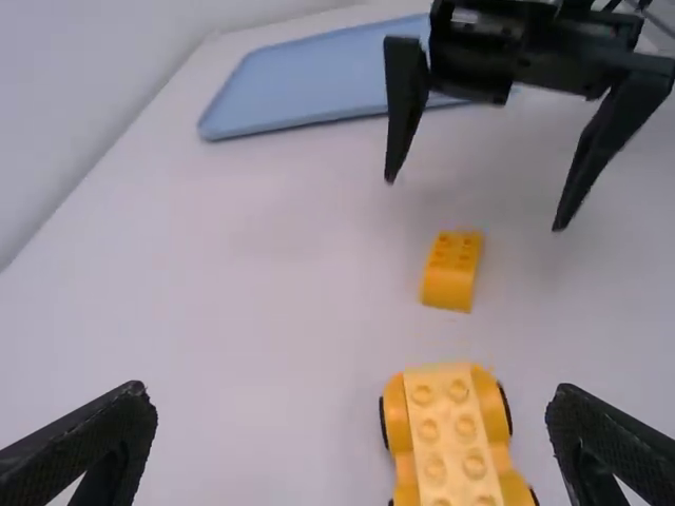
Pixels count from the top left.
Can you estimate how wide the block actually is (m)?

0.032

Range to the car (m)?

0.176

